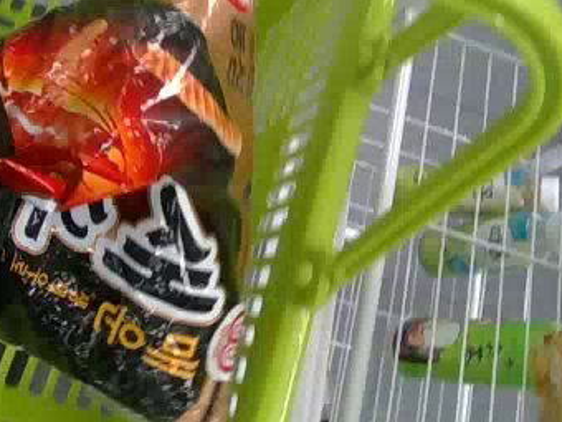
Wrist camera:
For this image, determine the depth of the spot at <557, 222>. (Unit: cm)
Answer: Around 63.7 cm.
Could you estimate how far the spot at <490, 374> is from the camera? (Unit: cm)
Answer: Around 62.0 cm.
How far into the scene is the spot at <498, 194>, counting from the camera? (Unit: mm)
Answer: Around 691 mm.
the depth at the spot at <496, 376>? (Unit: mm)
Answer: Around 615 mm.
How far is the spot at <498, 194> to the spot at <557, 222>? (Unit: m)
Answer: Around 0.071 m.
